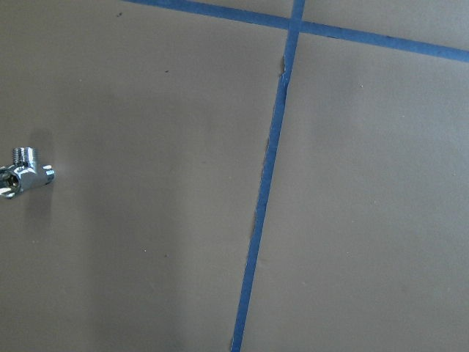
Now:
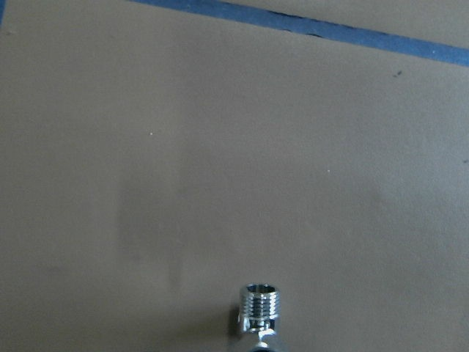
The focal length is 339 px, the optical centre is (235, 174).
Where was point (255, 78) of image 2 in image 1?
[28, 20]
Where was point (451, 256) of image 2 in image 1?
[160, 132]
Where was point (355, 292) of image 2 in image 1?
[102, 155]
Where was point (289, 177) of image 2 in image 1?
[55, 85]
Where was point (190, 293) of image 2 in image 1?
[0, 159]
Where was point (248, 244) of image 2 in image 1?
[33, 128]
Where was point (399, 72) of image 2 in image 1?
[120, 14]
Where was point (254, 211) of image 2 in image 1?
[35, 107]
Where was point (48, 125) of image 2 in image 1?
out of view
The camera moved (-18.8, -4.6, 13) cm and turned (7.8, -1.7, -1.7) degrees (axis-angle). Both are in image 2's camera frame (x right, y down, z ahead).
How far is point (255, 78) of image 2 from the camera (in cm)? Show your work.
Match in image 1: (28, 20)
Lens distortion: small
Corrected for the turn = (28, 20) rotated by (-7.8, 1.7, 1.7) degrees = (55, 69)
Disparity in x = 55 - 255 = -200 px
Pixels from centre = 55 - 235 = -180 px
Depth = (focal length * move right - pixels from centre * move ahead) / disparity = (339 * (-18.8) - (-180) * 13) / (-200) = (-6373.2 - (-2340)) / (-200) = -4033.2 / (-200) = 20.2 cm
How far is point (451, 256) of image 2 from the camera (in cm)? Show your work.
Match in image 1: (160, 132)
Lens distortion: small
Corrected for the turn = (160, 132) rotated by (-7.8, 1.7, 1.7) degrees = (172, 176)
Disparity in x = 172 - 451 = -279 px
Pixels from centre = 172 - 235 = -63 px
Depth = (focal length * move right - pixels from centre * move ahead) / disparity = (339 * (-18.8) - (-63) * 13) / (-279) = (-6373.2 - (-819)) / (-279) = -5554.2 / (-279) = 19.9 cm
